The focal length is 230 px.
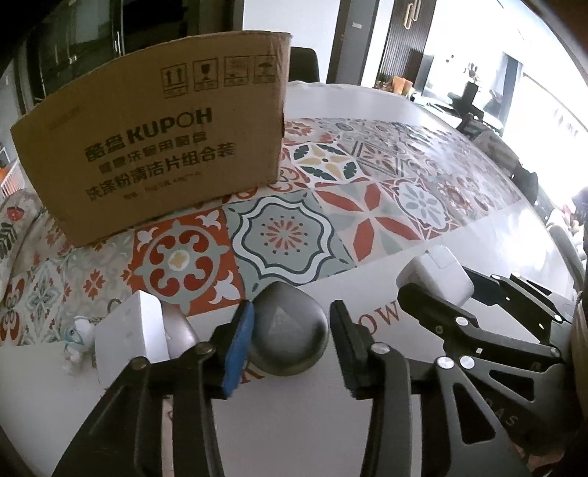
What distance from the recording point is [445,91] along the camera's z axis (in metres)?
2.187

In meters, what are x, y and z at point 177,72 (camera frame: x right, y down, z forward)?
(-0.073, -0.114, 0.097)

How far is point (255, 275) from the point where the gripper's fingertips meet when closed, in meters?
0.049

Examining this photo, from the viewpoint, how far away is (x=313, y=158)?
0.885ft

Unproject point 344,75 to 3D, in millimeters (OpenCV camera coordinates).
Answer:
(814, -2685, 2639)

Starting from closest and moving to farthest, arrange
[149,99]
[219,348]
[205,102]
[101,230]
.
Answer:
1. [219,348]
2. [149,99]
3. [205,102]
4. [101,230]

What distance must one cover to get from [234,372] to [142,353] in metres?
0.052

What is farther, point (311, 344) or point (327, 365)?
point (327, 365)

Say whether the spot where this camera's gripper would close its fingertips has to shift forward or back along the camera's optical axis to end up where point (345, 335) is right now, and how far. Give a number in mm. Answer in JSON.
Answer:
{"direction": "back", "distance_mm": 40}

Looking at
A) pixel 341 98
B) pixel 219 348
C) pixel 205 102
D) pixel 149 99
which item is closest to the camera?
pixel 219 348

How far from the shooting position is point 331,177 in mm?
250

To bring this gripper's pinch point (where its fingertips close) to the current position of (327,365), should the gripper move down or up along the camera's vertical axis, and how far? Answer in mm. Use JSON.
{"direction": "down", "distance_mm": 43}

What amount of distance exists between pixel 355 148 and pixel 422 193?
0.116 m

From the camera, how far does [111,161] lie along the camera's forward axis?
119 millimetres

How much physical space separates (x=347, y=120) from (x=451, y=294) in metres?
0.377

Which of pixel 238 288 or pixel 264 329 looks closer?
pixel 264 329

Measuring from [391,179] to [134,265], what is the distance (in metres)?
0.304

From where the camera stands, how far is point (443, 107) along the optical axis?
7.367ft

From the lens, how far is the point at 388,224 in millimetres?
216

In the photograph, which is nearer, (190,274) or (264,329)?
(264,329)

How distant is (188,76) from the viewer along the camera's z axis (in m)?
0.104

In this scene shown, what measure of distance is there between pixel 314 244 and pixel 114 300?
179 millimetres

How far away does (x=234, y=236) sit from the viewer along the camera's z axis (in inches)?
7.40

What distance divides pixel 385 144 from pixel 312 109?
0.527ft

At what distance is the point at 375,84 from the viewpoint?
2.029 meters

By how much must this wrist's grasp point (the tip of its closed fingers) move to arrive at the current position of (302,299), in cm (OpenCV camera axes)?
(0.7, -0.6, -0.4)

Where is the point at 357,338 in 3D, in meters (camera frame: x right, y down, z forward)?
(0.028, 0.038, 0.087)
